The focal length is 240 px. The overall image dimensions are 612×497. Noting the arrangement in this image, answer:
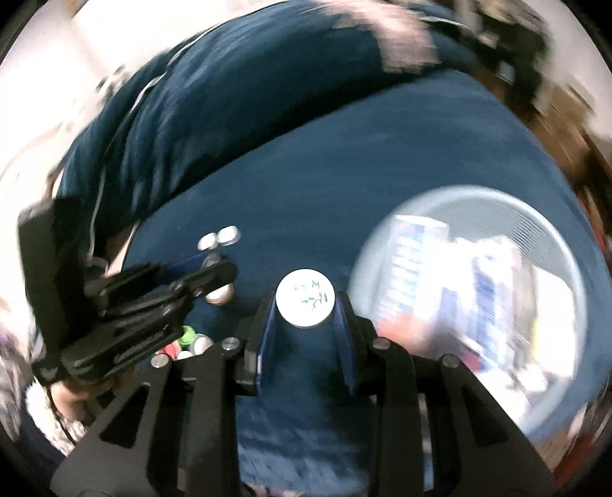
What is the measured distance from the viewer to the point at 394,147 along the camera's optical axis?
0.384 meters

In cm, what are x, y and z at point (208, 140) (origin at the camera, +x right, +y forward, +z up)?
(-20.8, 45.3, 22.8)

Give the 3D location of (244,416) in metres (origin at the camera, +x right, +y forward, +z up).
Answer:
(-0.074, 0.234, -0.220)

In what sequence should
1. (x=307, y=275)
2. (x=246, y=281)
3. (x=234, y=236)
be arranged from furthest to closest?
(x=234, y=236) → (x=246, y=281) → (x=307, y=275)

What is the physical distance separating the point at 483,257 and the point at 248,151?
0.510 meters

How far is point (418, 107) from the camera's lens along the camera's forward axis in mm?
420

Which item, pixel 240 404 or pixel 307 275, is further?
pixel 240 404

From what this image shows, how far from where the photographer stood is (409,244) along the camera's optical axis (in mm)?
199

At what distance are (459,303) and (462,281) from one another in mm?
18

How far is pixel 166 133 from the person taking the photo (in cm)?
41.4

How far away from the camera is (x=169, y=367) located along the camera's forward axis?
0.215ft

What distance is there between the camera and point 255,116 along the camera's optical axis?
445mm

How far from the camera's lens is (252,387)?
0.218 ft

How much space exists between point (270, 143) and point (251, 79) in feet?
0.530

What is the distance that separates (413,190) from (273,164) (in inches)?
10.98

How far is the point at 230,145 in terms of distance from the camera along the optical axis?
47.8 centimetres

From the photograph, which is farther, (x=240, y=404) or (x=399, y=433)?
(x=240, y=404)
